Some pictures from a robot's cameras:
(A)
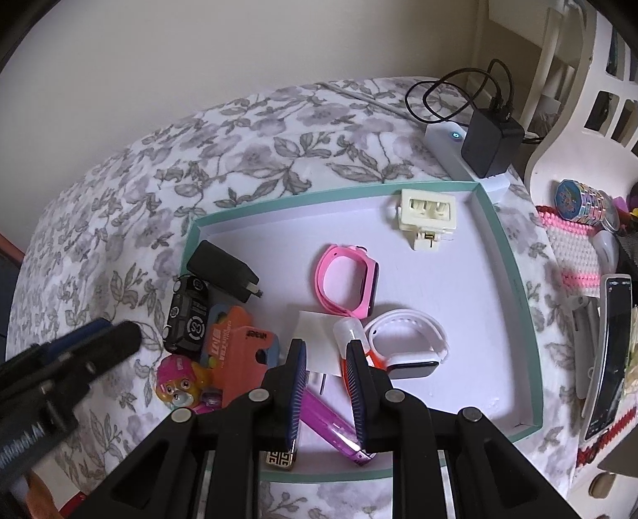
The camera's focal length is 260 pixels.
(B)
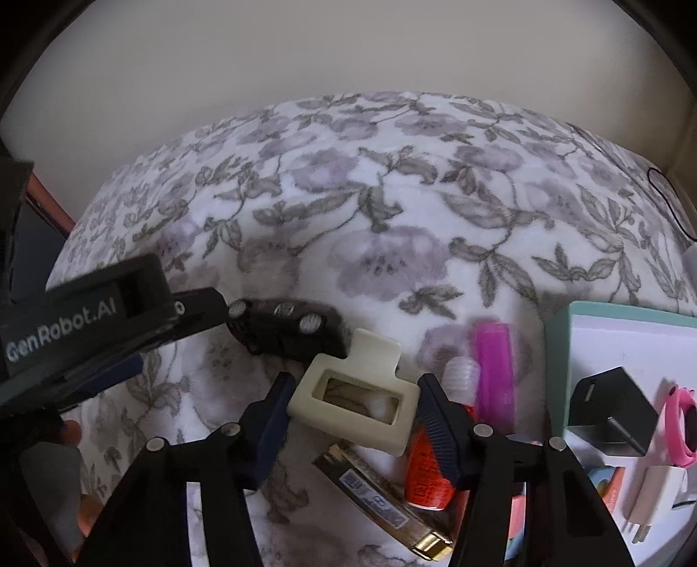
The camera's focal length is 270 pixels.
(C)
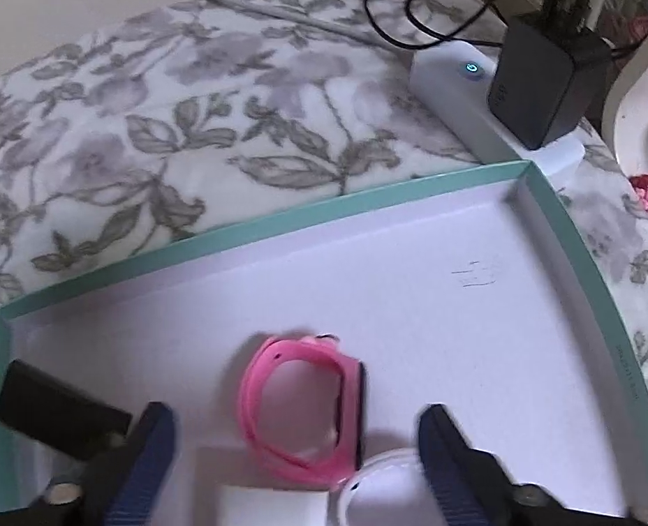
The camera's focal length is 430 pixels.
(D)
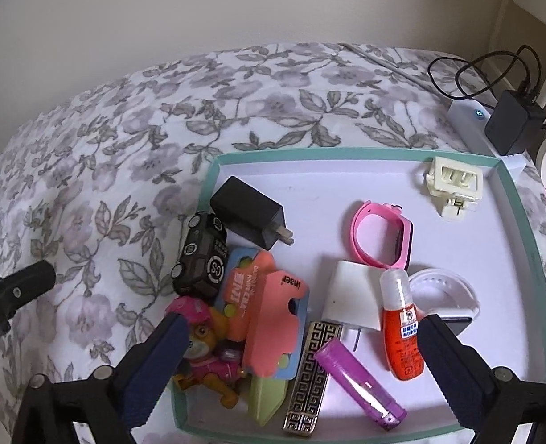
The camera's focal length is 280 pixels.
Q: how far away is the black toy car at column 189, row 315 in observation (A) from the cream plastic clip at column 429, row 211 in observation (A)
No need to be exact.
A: The distance is about 9 inches.
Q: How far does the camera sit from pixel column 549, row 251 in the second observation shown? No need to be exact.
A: Roughly 6 inches.
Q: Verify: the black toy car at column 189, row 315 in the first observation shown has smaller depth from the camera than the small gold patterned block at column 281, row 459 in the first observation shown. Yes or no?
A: no
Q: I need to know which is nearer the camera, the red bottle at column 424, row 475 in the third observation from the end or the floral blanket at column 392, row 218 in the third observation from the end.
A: That's the red bottle.
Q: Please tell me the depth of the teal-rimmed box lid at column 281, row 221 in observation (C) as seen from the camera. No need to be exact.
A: Depth: 8 inches.
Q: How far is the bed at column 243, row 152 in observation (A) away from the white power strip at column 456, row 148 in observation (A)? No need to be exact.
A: 10 inches or so.
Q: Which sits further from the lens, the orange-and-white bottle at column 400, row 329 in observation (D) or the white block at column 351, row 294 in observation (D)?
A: Looks like the white block.
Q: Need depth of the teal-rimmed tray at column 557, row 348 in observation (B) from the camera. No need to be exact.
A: About 4 inches from the camera.
